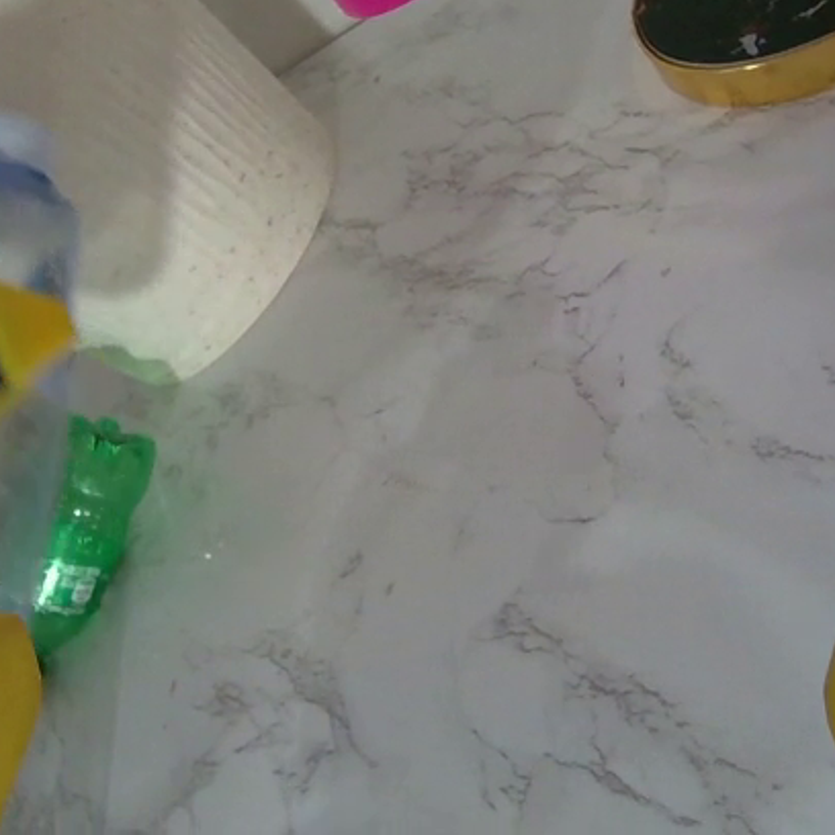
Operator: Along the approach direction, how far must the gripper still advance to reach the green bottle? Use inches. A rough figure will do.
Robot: 11
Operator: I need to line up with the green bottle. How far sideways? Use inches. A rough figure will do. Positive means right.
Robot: -7
